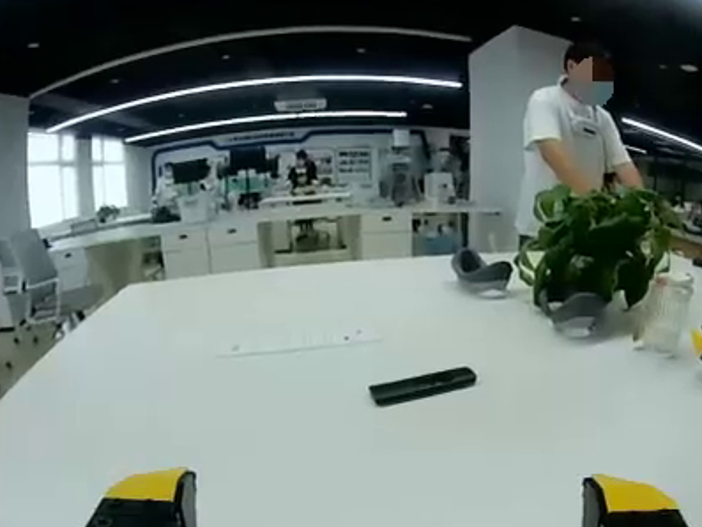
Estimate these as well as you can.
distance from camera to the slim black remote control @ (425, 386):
0.5 m
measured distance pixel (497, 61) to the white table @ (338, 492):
3.2 m
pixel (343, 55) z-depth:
3.8 m
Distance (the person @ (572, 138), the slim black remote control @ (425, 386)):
1.3 m
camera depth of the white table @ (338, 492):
0.3 m
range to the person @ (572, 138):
1.3 m
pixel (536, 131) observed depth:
1.2 m
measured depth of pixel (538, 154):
1.3 m
